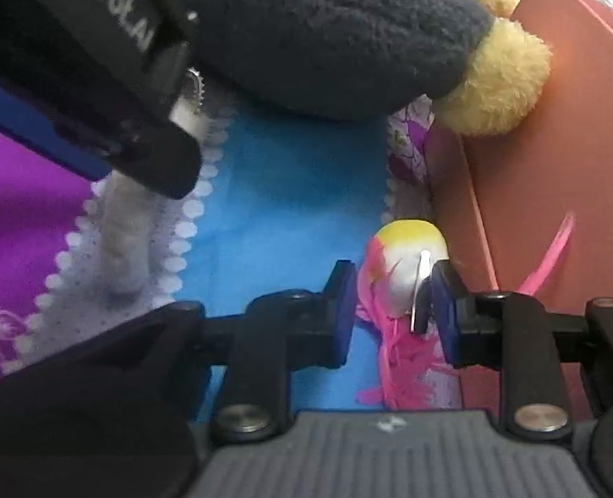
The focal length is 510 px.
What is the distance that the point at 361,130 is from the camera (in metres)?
0.239

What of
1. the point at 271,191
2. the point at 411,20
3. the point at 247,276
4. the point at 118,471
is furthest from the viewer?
the point at 271,191

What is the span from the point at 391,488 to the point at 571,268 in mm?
110

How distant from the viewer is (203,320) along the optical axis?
0.313ft

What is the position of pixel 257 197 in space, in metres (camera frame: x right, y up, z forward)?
(-0.020, 0.020, 0.201)

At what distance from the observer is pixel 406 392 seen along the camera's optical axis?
0.161m

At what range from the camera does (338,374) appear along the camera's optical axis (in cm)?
16.1

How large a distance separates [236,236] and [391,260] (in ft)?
0.188

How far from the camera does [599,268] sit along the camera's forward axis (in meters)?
0.123

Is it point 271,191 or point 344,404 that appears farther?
point 271,191

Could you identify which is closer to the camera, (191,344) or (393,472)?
(393,472)

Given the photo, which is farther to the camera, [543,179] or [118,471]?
[543,179]

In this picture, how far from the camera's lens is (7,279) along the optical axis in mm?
136

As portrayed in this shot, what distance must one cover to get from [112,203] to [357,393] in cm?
9.7

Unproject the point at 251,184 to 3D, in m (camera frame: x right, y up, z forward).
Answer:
(-0.022, 0.025, 0.203)

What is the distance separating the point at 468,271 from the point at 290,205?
7.5 cm

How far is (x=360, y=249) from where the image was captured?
20.2 cm

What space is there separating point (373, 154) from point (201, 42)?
0.095 m

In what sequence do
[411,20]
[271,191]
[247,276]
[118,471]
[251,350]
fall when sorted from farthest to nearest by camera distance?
1. [271,191]
2. [247,276]
3. [411,20]
4. [251,350]
5. [118,471]

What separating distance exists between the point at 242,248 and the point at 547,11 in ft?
0.520

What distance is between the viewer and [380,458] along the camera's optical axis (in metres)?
0.055

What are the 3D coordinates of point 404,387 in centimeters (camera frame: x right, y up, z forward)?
(3.1, -4.7, 16.3)

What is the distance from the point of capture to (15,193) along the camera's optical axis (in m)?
0.154
